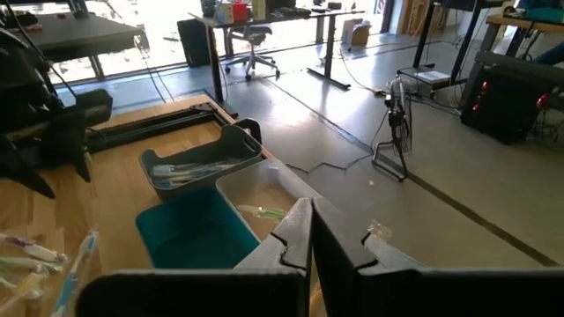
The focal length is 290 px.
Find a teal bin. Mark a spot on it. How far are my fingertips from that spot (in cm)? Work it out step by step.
Where the fingertips would meet: pixel (315, 206), depth ≈ 10.9 cm
Teal bin: pixel (196, 233), depth ≈ 47.0 cm
Forward = object depth - fingertip depth = 47.0 - 10.9 = 36.1 cm
Right of the fingertips ≈ -16.1 cm
Down from the fingertips ≈ 10.7 cm
Total distance = sqrt(forward^2 + right^2 + down^2) = sqrt(36.1^2 + (-16.1)^2 + 10.7^2) = 41.0 cm
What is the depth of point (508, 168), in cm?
204.4
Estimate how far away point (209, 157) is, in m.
0.601
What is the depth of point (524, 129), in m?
2.299
